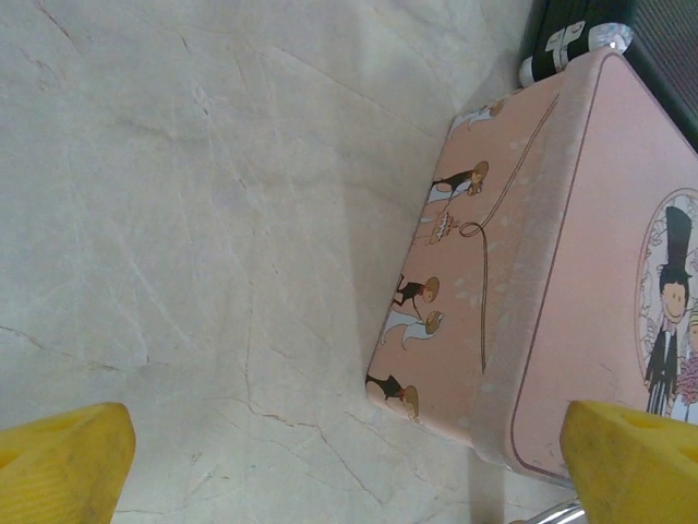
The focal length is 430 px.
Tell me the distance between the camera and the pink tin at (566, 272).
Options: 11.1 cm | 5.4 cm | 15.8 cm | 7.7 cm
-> 15.8 cm
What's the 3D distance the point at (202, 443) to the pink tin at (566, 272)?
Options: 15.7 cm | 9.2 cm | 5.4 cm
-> 15.7 cm
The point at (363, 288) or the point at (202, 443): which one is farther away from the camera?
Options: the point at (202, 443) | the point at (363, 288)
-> the point at (363, 288)
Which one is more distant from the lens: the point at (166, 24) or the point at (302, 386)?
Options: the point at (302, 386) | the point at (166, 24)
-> the point at (302, 386)
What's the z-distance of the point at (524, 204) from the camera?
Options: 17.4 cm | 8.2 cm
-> 17.4 cm
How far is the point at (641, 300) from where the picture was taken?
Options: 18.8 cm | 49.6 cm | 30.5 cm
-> 18.8 cm
